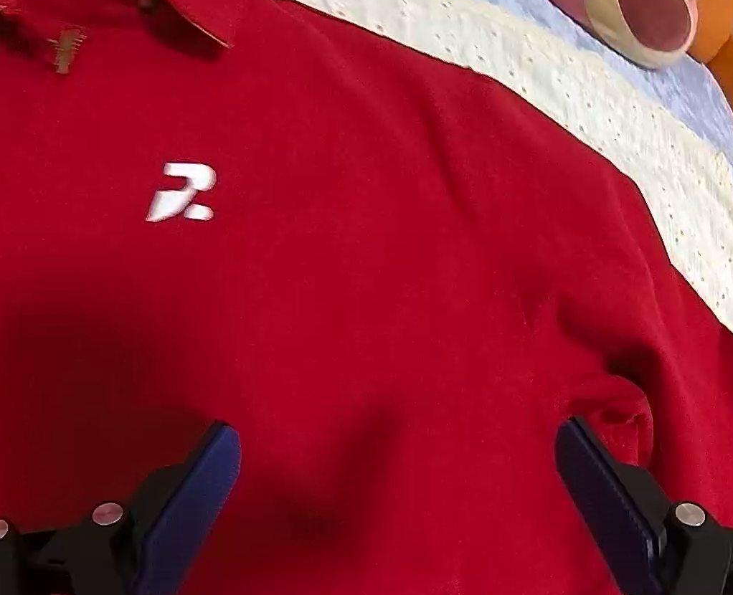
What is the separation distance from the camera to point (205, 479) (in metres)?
0.09

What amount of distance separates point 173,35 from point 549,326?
25.0 cm

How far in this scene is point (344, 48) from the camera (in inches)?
9.37

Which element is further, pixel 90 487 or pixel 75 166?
pixel 75 166

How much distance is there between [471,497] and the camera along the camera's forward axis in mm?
166

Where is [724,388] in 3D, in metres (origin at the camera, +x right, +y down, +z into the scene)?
(0.273, 0.069, 0.251)

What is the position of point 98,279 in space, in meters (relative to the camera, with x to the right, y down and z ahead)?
(-0.102, -0.007, 0.145)

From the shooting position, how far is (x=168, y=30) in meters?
0.19

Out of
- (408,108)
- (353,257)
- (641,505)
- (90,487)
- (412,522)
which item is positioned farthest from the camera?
(408,108)

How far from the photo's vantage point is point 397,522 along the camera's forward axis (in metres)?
0.15

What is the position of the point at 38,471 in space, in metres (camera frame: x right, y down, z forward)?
(-0.117, 0.060, 0.114)

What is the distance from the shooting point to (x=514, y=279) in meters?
0.21

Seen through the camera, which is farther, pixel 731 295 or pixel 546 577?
pixel 731 295

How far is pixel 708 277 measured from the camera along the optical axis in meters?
0.33

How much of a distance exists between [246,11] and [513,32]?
0.26 meters

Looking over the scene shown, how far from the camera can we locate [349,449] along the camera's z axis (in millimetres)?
155

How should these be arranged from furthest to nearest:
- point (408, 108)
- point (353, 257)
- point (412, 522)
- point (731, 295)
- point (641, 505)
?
point (731, 295), point (408, 108), point (353, 257), point (412, 522), point (641, 505)

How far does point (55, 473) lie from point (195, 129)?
15.5cm

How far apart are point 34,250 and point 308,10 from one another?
0.23 m

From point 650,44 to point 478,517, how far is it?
0.66 m

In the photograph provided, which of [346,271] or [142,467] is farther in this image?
[346,271]

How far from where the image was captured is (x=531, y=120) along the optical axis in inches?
9.97

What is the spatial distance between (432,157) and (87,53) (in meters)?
0.20
